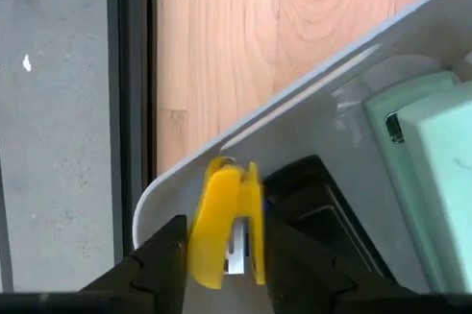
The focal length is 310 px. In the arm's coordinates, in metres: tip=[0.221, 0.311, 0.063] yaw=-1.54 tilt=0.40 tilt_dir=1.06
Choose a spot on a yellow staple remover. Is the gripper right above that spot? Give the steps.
Yellow staple remover: at (224, 221)
Spot straight below the gripper: (221, 225)
Offset right in the image ~ 0.006 m
Offset up in the image ~ 0.007 m
Image right, in the arm's axes = (cos(yaw), sin(yaw)) = (cos(-1.54), sin(-1.54)) = (0.031, -1.000)
Image up, in the arm's axes = (-sin(yaw), cos(yaw)) = (1.000, 0.031)
Move = offset right * image right + offset up * image up = 0.006 * (0.031, -1.000) + 0.007 * (1.000, 0.031) = (0.007, -0.006) m
New position = tip + move = (0.221, 0.311) + (0.007, -0.006) = (0.228, 0.305) m
Length of the move = sqrt(0.007**2 + (-0.006)**2) = 0.009 m
Lined up (within 0.02 m)? 0.009 < 0.02, so yes
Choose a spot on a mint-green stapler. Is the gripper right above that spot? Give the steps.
Mint-green stapler: at (450, 158)
Spot straight below the gripper: (221, 225)
Offset right in the image ~ 0.069 m
Offset up in the image ~ 0.025 m
Image right, in the arm's axes = (cos(yaw), sin(yaw)) = (cos(-1.54), sin(-1.54)) = (0.031, -1.000)
Image up, in the arm's axes = (-sin(yaw), cos(yaw)) = (1.000, 0.031)
Move = offset right * image right + offset up * image up = 0.069 * (0.031, -1.000) + 0.025 * (1.000, 0.031) = (0.027, -0.068) m
New position = tip + move = (0.221, 0.311) + (0.027, -0.068) = (0.248, 0.243) m
Length of the move = sqrt(0.027**2 + (-0.068)**2) = 0.073 m
Lined up (within 0.02 m)? 0.073 >= 0.02, so no
